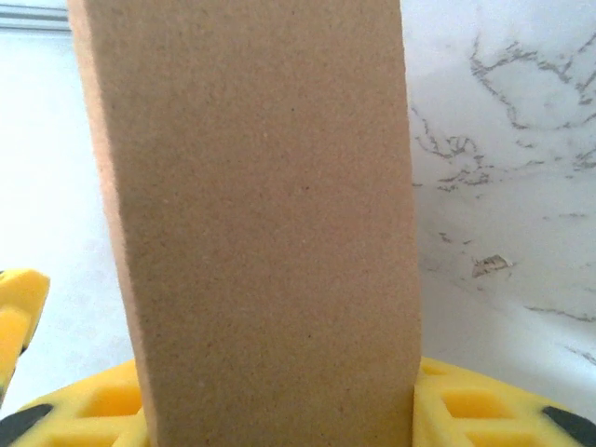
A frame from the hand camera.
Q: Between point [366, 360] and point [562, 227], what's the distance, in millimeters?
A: 65 millimeters
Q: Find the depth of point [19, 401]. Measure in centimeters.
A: 63.2 centimeters
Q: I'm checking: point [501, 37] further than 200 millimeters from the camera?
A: no
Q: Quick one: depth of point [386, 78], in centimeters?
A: 6.2 centimeters
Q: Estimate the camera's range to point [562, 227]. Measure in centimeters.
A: 9.2 centimeters
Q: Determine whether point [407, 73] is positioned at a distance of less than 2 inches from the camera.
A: no
